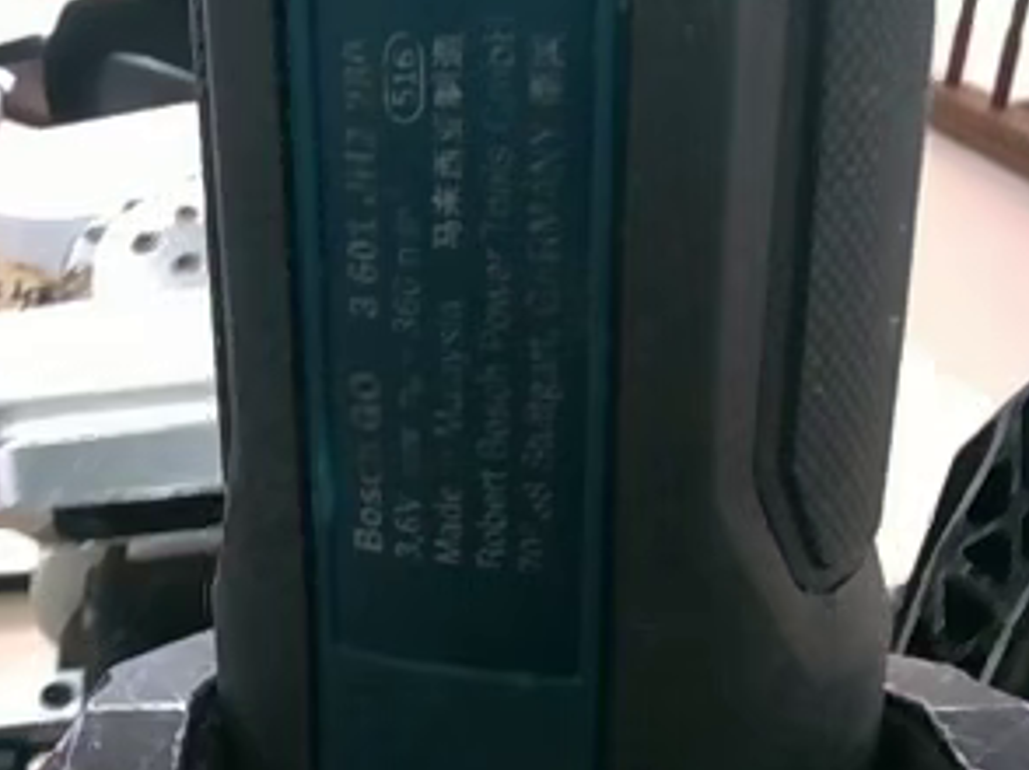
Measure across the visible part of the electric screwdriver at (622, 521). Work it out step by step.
Actual span: about 3.3 cm
Opposite edges: (229, 521), (876, 521)
Span in pixels = 876 - 229 = 647 px
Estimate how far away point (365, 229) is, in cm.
6.3
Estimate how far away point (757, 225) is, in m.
0.061
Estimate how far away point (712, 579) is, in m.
0.065
